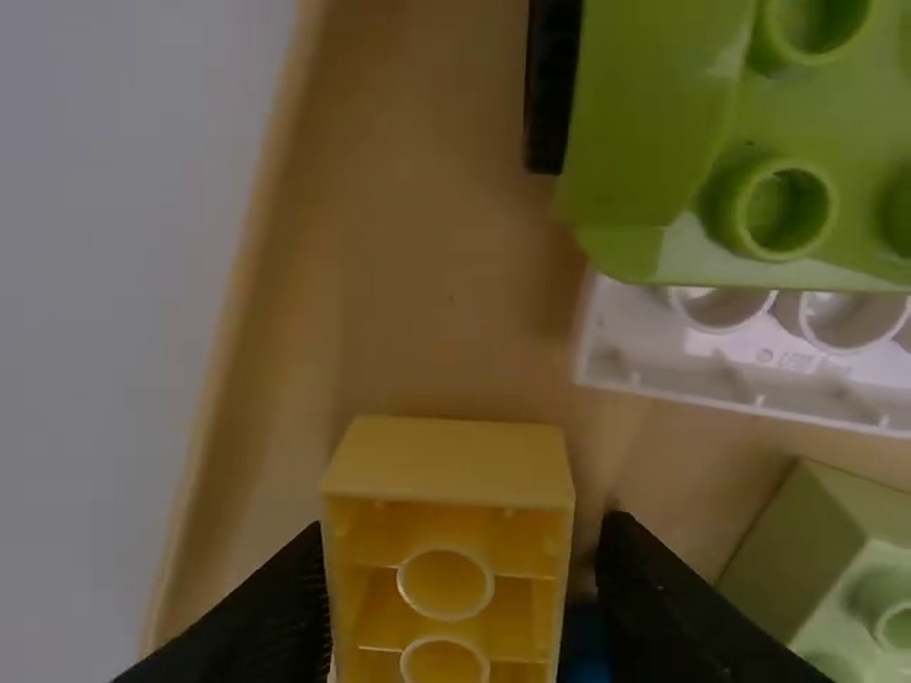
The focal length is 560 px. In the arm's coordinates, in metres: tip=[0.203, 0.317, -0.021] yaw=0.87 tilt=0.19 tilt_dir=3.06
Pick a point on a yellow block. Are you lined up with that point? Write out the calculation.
Yellow block: pixel (444, 534)
Spot straight below the gripper: (470, 548)
Gap right in the image ≈ -0.001 m
Gap up in the image ≈ 0.015 m
Image right, in the arm's axes = (cos(yaw), sin(yaw)) = (cos(0.87), sin(0.87)) = (0.645, 0.764)
Image up, in the arm's axes = (-sin(yaw), cos(yaw)) = (-0.764, 0.645)
Move = gap right × image right + gap up × image up = -0.001 × (0.645, 0.764) + 0.015 × (-0.764, 0.645) = (-0.012, 0.009) m
Target = tip + move = (0.203, 0.317) + (-0.012, 0.009) = (0.191, 0.326) m
Distance to move = √((-0.012)² + 0.009²) = 0.015 m
Lined up (within 0.02 m)? 0.015 < 0.02, so yes
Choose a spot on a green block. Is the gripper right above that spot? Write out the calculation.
Green block: pixel (685, 127)
Spot straight below the gripper: (470, 548)
Gap right in the image ≈ 0.023 m
Gap up in the image ≈ 0.065 m
Image right, in the arm's axes = (cos(yaw), sin(yaw)) = (cos(0.87), sin(0.87)) = (0.645, 0.764)
Image up, in the arm's axes = (-sin(yaw), cos(yaw)) = (-0.764, 0.645)
Move = gap right × image right + gap up × image up = 0.023 × (0.645, 0.764) + 0.065 × (-0.764, 0.645) = (-0.035, 0.059) m
Target = tip + move = (0.203, 0.317) + (-0.035, 0.059) = (0.168, 0.376) m
Distance to move = √((-0.035)² + 0.059²) = 0.069 m
Lined up (within 0.02 m)? 0.069 ≥ 0.02, so no
